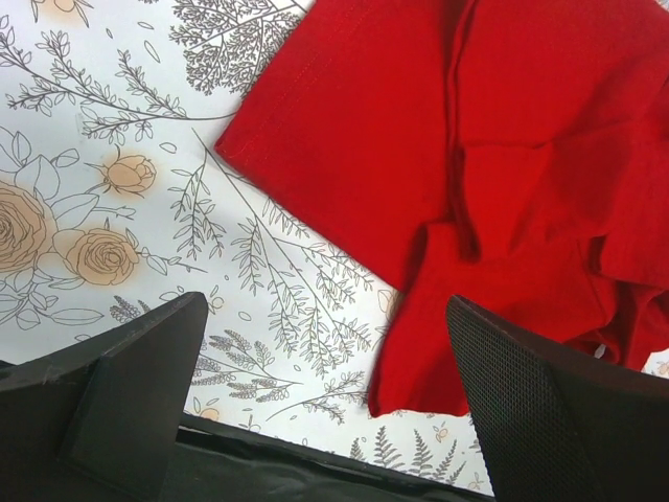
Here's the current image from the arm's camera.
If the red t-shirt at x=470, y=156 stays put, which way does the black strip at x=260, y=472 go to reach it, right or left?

Right.

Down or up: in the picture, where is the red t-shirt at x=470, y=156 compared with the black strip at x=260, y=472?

Up.

